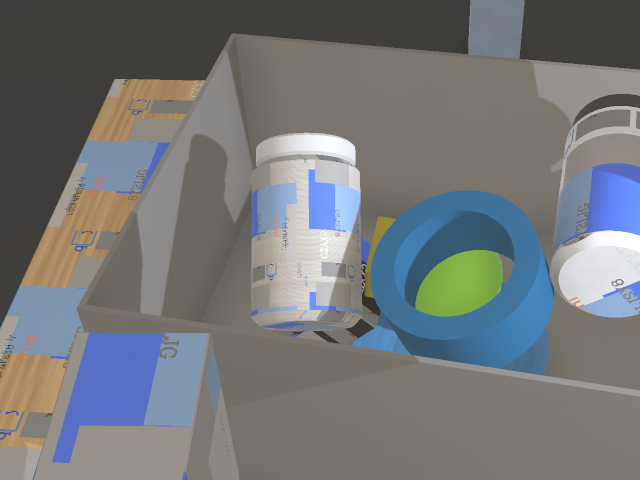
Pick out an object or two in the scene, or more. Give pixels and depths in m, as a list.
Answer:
- jar (306, 234): 0.659 m

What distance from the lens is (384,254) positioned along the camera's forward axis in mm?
646

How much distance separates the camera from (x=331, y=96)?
818 mm

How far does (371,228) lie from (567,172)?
0.242 m

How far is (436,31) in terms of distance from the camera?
2721 mm

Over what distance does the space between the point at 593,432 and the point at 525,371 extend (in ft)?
0.584

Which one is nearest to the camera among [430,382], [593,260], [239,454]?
[430,382]

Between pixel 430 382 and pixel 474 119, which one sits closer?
pixel 430 382

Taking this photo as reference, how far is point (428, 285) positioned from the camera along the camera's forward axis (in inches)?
28.82

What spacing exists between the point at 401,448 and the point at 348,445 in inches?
1.33

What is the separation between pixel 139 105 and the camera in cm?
103.4

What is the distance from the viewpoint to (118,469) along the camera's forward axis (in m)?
0.381

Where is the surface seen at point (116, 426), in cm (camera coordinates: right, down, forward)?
(-7.9, 7.3, 39.5)

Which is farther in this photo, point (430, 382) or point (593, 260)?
point (593, 260)

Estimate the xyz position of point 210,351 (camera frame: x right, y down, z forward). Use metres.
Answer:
(-0.046, 0.047, 0.429)

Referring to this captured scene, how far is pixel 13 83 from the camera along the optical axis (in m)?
2.661

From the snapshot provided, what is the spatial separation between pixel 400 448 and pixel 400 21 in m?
2.278

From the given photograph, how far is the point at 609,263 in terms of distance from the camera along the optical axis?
0.606 meters
